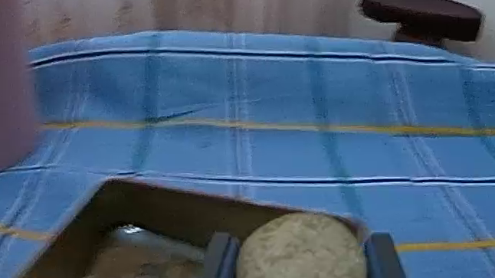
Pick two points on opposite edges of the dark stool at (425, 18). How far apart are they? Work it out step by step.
Actual size ~ 57.3 cm
Opposite edges: (360, 9), (481, 27)
Size in pixels = sqrt((481 - 360)**2 + (27 - 9)**2) = 122 px
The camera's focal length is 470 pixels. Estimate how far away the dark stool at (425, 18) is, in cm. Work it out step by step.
Distance from the camera = focal length * actual size / size in pixels = 470 * 57.3 / 122 = 220.7 cm
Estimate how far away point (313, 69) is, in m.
0.446
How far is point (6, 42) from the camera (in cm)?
30.8
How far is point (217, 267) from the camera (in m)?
0.103
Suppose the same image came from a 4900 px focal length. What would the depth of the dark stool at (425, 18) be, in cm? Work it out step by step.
Distance from the camera = focal length * actual size / size in pixels = 4900 * 57.3 / 122 = 2301.4 cm
